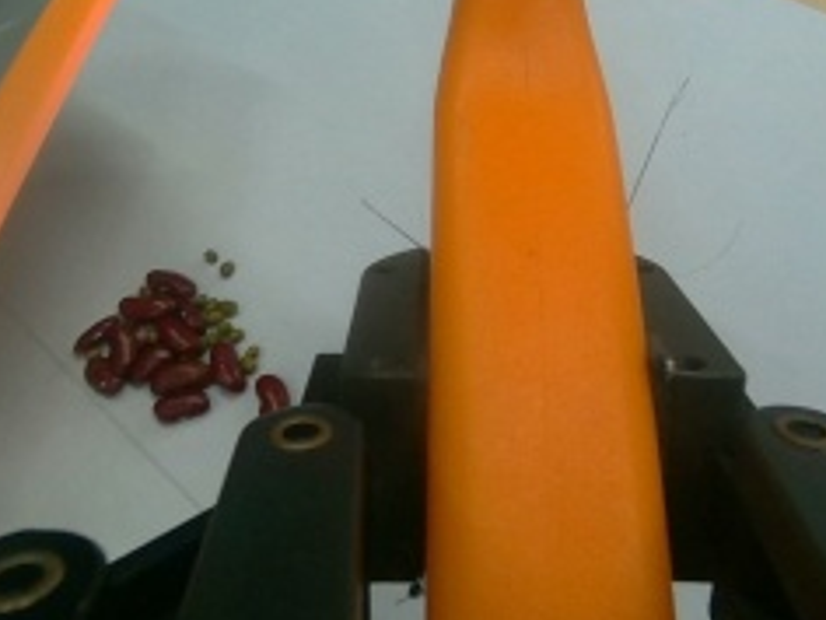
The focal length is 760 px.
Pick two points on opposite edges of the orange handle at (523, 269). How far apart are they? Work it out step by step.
Physical span ≈ 2.3 cm
Edges: (432, 269), (635, 269)
Apparent span = 635 - 432 = 203 px
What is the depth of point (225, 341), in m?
0.22
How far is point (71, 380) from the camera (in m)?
0.22
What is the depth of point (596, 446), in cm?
7.4
